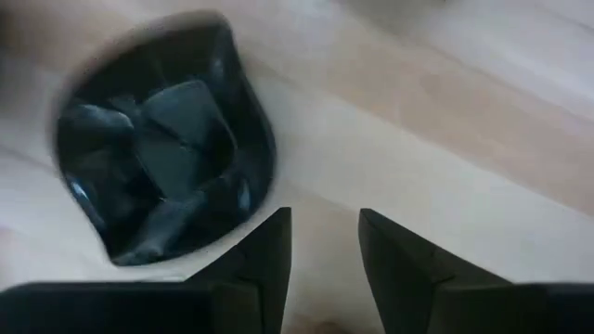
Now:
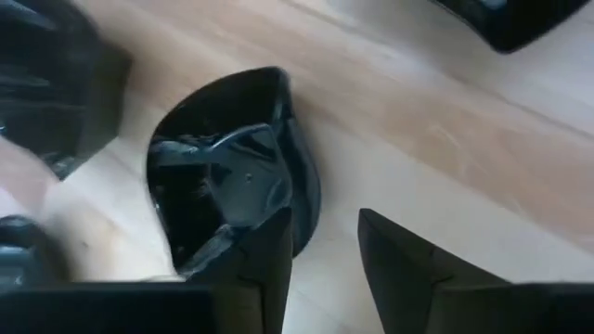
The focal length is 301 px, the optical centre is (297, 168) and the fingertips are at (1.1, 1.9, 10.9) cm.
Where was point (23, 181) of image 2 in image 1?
out of view
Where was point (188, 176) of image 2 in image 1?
[113, 146]
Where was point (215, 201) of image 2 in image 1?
[147, 172]
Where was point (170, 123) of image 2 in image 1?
[91, 83]
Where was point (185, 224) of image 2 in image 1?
[115, 205]
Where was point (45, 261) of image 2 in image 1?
out of view
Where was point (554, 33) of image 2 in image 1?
out of view
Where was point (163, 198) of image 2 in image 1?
[88, 176]
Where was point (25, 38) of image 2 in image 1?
out of view
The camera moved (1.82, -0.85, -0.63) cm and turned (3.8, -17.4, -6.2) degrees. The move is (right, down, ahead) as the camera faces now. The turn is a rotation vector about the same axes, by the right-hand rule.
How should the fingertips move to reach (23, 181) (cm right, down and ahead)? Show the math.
Same point in image 1: out of view, so can't triangulate
Estimated depth ~ 22.9 cm
Right of the camera ~ -21.1 cm
Down from the camera ~ 1.0 cm
Offset = (right, down, depth) - fingertips = (-21.1, 1.0, 22.9) - (1.1, 1.9, 10.9) = (-22.2, -0.9, 12.0) cm
Would closing now pinch that exact spot? no
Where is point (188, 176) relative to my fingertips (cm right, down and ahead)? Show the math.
Same point in image 1: (113, 146)
Lens distortion: small
Without the rotation = (113, 146) rotated by (-3.8, 17.4, 6.2) degrees = (224, 155)
Shift in x = 224 - 188 = 36 px
Pixels from centre = 224 - 297 = -73 px
Depth = (focal length * move right - pixels from centre * move ahead) / shift = (301 * 1.82 - (-73) * (-0.63)) / 36 = (547.82 - 45.99) / 36 = 501.83 / 36 = 13.9 cm
Right of the camera = (x - centre x) * depth / focal length = (188 - 297) * 13.9 / 301 = -5.0 cm
Down from the camera = (y - centre y) * depth / focal length = (176 - 168) * 13.9 / 301 = 0.4 cm
Offset = (right, down, depth) - fingertips = (-5.0, 0.4, 13.9) - (1.1, 1.9, 10.9) = (-6.1, -1.5, 3.0) cm
Would closing now pinch that exact spot? no
